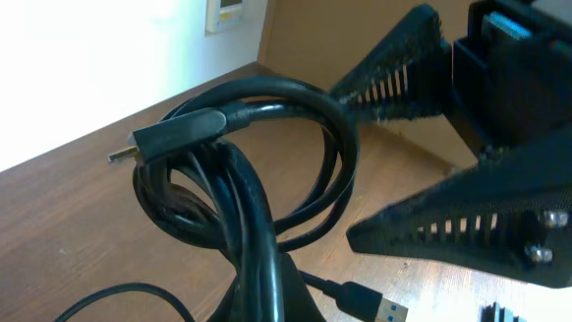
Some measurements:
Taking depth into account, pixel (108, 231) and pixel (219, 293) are 19.2 cm apart.
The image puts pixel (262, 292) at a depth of 6.9 cm.
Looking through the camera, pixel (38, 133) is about 51.6 cm away.
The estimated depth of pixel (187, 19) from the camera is 66.0 cm.
